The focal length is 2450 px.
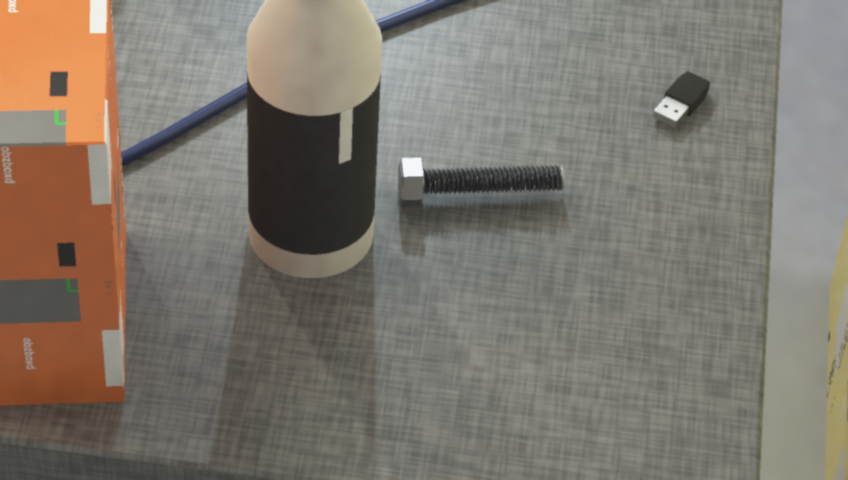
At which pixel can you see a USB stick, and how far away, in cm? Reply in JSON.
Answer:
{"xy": [682, 98], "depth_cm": 112.1}

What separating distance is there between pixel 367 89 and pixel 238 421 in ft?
0.474

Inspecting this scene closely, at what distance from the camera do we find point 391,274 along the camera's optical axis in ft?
3.447

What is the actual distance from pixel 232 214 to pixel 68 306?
137 millimetres

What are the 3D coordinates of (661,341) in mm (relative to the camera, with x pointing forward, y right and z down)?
(1032, 100, 43)

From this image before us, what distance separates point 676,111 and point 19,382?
0.330 m

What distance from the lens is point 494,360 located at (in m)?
1.021

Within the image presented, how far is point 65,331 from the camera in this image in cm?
96.1

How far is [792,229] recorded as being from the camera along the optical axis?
91.09 inches

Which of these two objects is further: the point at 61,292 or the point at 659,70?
the point at 659,70

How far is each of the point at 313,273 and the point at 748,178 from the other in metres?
0.205

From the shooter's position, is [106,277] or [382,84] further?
[382,84]

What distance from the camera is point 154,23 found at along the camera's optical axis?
115.0cm

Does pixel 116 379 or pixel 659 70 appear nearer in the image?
pixel 116 379

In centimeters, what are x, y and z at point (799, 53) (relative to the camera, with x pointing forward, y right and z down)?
(248.0, 38.0, -18.9)

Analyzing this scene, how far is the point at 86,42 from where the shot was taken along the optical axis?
0.921 metres

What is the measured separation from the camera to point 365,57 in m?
0.969

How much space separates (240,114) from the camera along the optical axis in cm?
111.2
